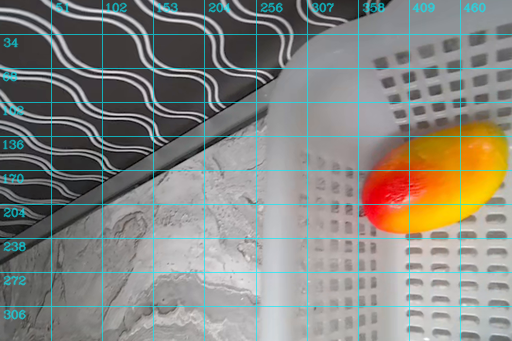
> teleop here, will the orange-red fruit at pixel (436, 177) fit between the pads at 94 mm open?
Yes
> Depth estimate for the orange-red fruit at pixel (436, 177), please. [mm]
195
